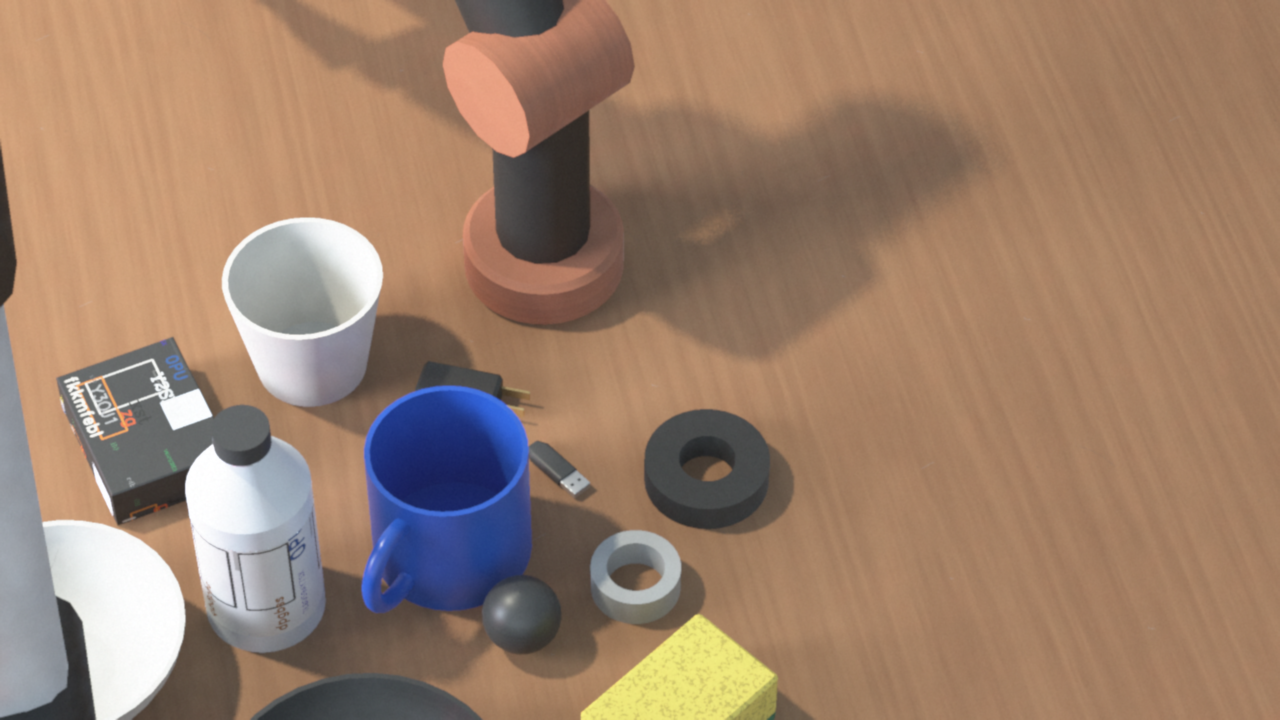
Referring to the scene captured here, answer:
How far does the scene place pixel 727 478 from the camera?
1.802 m

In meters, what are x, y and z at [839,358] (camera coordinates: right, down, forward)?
(0.116, -0.001, 1.882)

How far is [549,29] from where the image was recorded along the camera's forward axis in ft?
5.774

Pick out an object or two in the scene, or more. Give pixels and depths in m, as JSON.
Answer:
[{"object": "cup", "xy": [305, 299], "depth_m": 1.880}]

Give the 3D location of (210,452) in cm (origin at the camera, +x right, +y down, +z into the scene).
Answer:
(-22.2, 4.8, 167.0)

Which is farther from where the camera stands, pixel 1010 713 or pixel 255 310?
pixel 255 310

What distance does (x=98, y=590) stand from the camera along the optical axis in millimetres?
1758

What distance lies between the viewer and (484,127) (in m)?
1.794

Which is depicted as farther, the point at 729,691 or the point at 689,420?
the point at 689,420

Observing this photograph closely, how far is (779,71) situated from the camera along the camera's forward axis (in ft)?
6.652

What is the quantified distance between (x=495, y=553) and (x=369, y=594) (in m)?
0.075

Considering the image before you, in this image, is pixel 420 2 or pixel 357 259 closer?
pixel 357 259

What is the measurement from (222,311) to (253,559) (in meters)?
0.259

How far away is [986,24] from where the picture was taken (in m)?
2.055

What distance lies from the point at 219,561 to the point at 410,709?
0.415 feet

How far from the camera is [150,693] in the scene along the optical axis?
5.505 feet

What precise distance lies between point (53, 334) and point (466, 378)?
249mm

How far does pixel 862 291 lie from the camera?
75.35 inches
